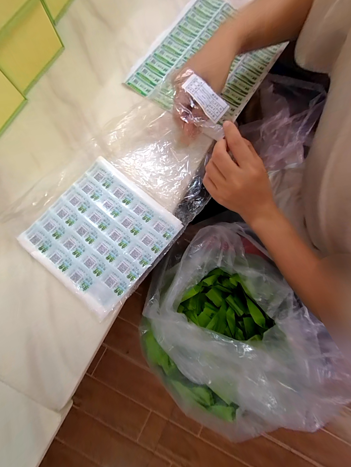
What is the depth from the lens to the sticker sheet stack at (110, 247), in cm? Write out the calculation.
Opposite edges: (142, 190), (60, 281)
True size parallel to the image plane ≈ 18.2 cm
Apparent size = √((142 - 60)² + (281 - 190)²) = 122 px
Focal length ≈ 180 px
Depth = focal length · true size / apparent size = 180 · 18.2 / 122 = 26.9 cm
